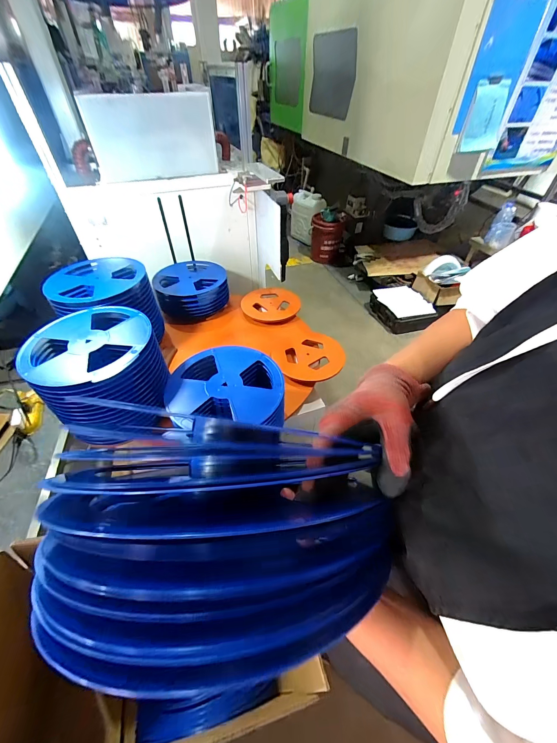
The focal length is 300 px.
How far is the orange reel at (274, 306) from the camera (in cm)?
140.6
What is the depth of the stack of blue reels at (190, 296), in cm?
140.3
